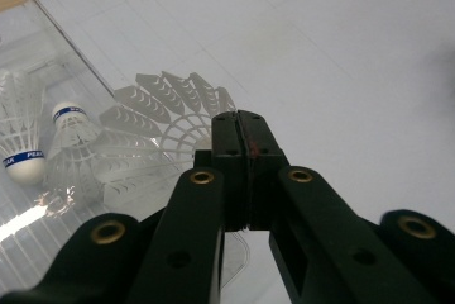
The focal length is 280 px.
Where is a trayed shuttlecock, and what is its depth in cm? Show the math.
Location: (71, 181)
Edges: (72, 103), (74, 203)
Span in the image = √((74 - 72)² + (203 - 103)²) = 100 px
Actual span ≈ 8.1 cm
Distance = focal length · actual span / span in the image = 280 · 8.1 / 100 = 22.7 cm
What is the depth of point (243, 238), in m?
0.236
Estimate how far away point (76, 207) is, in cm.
22.0
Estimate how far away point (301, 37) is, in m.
0.340
